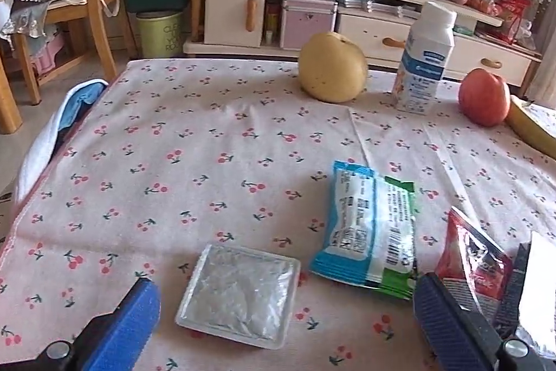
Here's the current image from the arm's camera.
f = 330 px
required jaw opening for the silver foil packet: 2.6 inches
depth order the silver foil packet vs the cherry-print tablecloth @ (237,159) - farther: the cherry-print tablecloth
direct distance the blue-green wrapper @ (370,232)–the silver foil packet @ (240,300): 3.7 inches
